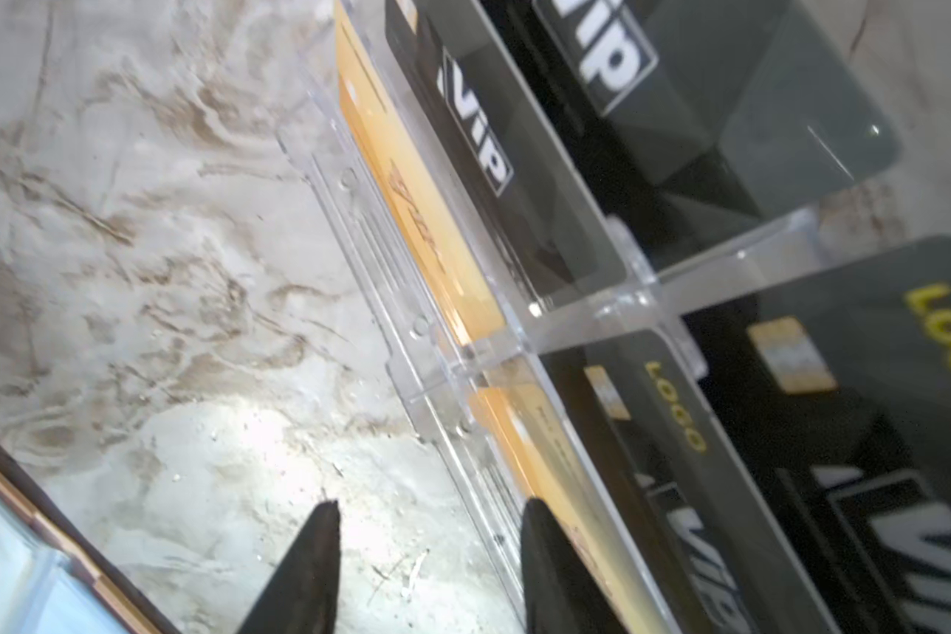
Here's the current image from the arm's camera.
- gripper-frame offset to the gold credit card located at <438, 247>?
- right by 0.1 cm, up by 2.6 cm and forward by 6.1 cm
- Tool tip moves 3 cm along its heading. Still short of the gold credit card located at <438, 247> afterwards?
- yes
